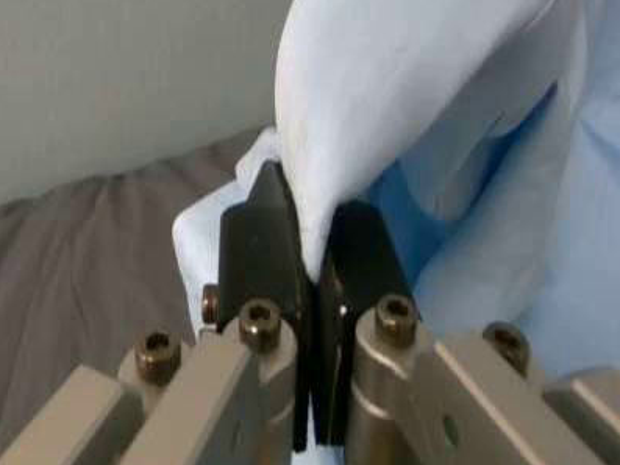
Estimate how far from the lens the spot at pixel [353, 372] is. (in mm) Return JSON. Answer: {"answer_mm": 99}
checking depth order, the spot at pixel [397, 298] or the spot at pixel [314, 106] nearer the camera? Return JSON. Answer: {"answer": "spot at pixel [397, 298]"}
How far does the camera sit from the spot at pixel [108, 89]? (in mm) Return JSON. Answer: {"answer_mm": 506}
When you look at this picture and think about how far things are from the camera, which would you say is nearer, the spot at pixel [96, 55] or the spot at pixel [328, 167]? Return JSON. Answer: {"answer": "spot at pixel [328, 167]"}
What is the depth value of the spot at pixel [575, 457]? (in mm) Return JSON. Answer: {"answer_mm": 68}
